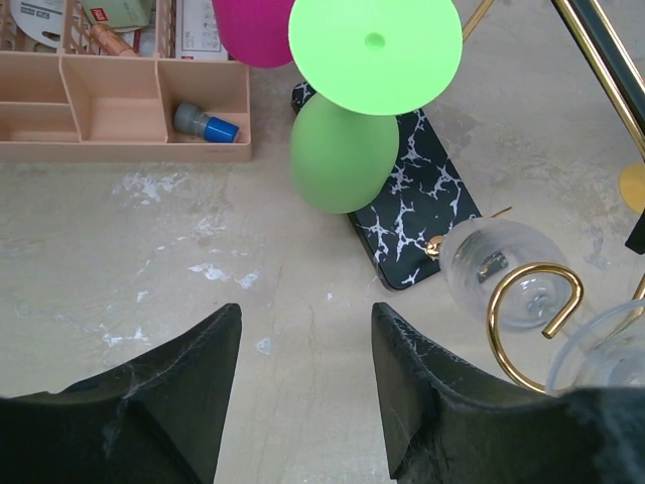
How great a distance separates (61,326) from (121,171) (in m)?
0.166

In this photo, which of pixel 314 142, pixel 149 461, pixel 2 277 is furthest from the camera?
pixel 2 277

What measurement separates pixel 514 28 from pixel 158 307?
591mm

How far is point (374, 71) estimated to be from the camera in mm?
163

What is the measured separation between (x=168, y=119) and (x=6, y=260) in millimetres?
209

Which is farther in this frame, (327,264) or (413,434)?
(327,264)

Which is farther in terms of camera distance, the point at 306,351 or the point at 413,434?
the point at 306,351

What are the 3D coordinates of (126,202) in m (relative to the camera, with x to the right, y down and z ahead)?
(-0.211, -0.045, 0.409)

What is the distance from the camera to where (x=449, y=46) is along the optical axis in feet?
0.541

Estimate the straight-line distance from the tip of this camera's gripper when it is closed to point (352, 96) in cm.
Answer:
8.8

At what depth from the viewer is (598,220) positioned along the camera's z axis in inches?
19.64

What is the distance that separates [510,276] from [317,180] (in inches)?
5.76

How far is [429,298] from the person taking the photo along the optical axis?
439 mm

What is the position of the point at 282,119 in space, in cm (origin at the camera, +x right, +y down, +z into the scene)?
(-5.3, -14.8, 45.9)

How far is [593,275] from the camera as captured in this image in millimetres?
479

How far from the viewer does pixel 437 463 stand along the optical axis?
6.6 centimetres

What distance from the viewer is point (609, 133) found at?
534 mm

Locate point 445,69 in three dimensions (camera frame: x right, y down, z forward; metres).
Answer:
(0.049, -0.074, 0.163)

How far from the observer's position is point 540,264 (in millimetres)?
163

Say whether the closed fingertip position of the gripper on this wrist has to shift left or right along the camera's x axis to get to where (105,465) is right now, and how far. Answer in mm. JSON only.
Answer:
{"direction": "left", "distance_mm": 25}

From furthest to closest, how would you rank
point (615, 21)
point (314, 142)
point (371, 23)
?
point (615, 21), point (314, 142), point (371, 23)

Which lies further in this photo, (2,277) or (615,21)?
(615,21)

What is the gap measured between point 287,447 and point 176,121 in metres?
0.350

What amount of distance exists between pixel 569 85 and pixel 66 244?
660 mm

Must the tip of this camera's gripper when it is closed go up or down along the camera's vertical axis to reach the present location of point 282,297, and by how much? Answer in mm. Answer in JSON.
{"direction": "down", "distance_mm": 30}

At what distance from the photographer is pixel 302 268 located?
0.423 meters

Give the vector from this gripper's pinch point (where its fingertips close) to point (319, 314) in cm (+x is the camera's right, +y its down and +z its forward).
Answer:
(0.0, 4.8, 26.7)
